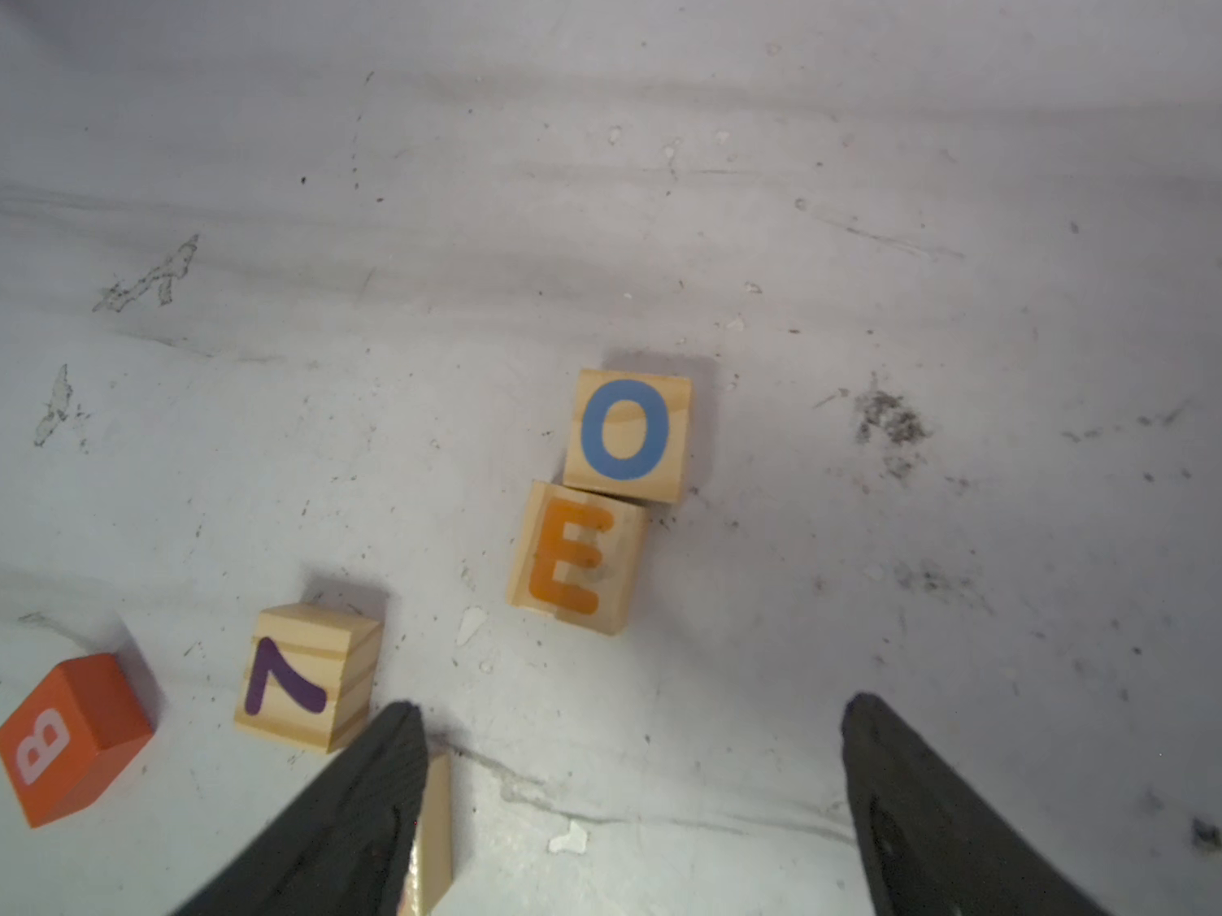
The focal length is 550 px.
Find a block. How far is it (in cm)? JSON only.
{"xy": [74, 735], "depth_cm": 15.3}
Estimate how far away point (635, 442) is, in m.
0.137
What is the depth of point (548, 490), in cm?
14.0
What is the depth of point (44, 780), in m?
0.153
